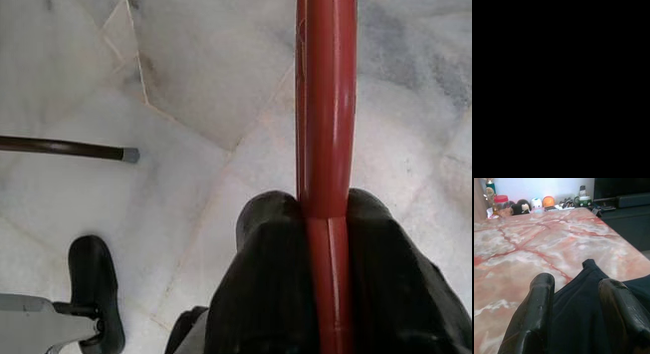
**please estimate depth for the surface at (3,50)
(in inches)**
28.5 in

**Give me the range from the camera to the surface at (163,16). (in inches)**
27.0 in

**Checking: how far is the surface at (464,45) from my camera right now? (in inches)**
24.0 in

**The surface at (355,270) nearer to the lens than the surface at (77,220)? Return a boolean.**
true

